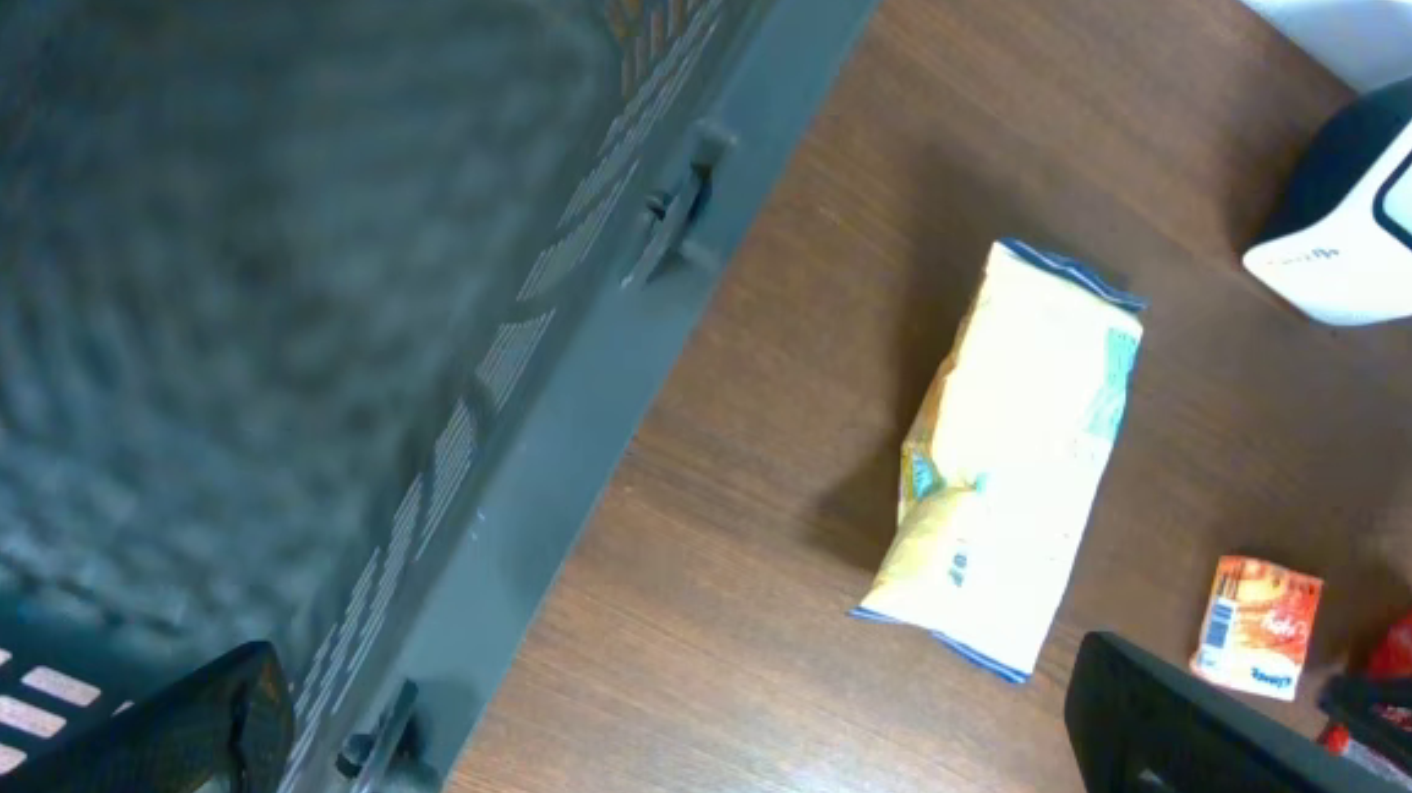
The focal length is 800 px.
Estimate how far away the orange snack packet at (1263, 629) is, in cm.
45.0
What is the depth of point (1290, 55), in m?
0.48
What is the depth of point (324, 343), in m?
0.36
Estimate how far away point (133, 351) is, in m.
0.35
